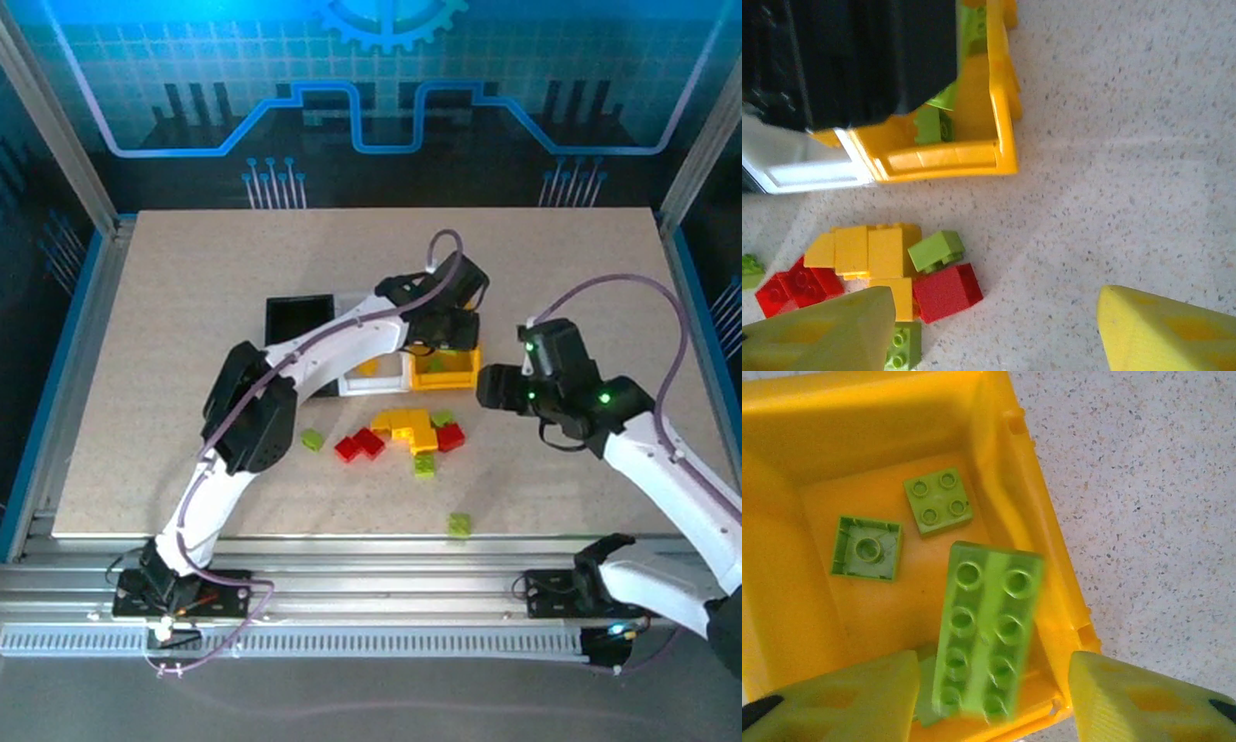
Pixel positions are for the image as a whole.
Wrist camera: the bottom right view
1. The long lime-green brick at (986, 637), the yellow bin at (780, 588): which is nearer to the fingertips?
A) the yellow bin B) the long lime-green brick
B
